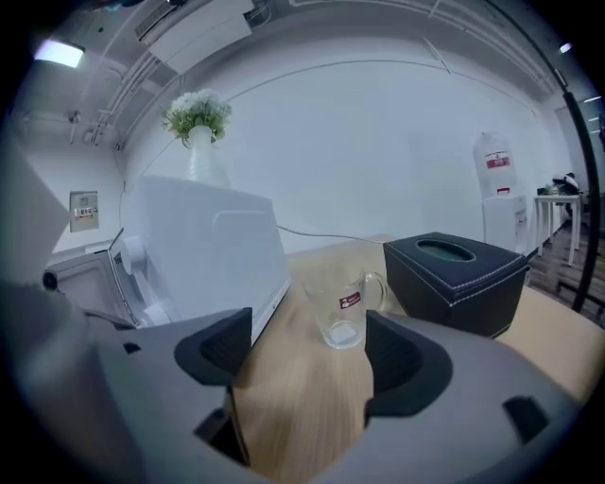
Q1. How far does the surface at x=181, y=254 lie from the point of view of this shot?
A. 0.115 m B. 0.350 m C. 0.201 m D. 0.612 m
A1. A

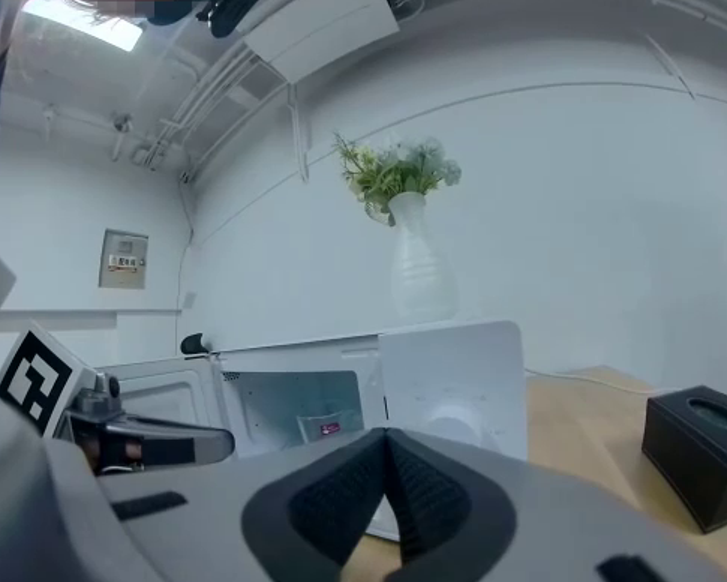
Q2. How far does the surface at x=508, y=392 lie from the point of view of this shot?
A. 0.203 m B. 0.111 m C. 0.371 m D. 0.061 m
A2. B

